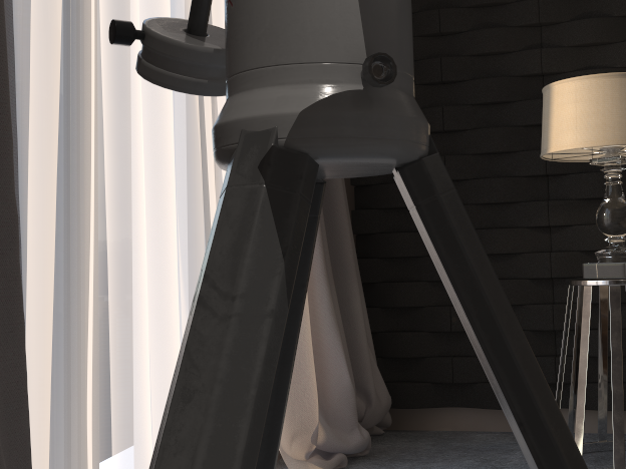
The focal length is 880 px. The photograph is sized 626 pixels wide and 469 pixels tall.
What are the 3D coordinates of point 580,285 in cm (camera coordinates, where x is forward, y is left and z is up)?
(269, -83, -16)

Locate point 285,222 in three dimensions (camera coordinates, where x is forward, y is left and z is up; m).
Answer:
(0.36, 0.01, 0.00)

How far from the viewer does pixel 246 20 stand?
0.39 meters

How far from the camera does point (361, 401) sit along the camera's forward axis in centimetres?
330

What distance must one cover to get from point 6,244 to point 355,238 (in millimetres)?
2687

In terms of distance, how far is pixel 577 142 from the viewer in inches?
104

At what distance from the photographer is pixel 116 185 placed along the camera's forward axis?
173cm

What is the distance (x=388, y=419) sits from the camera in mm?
3537

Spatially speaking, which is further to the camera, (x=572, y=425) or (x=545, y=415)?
(x=572, y=425)

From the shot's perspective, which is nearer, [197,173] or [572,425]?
[197,173]

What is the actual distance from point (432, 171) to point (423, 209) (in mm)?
18

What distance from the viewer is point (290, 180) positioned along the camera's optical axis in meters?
0.37

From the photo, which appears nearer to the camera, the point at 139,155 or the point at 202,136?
the point at 139,155

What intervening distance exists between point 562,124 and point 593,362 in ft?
3.47

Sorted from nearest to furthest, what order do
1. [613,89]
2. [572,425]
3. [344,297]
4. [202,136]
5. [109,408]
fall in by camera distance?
[109,408]
[202,136]
[613,89]
[572,425]
[344,297]

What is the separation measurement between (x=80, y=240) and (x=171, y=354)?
1.36ft

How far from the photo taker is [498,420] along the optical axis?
11.4 ft

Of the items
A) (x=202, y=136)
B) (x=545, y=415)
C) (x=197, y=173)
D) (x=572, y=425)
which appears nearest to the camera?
(x=545, y=415)

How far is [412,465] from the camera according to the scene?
2.98 metres

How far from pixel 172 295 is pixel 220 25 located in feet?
2.80

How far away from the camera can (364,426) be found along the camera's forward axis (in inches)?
131

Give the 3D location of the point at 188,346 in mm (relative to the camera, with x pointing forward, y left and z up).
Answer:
(348, 47, -43)

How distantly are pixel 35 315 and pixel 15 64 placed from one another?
0.39 meters
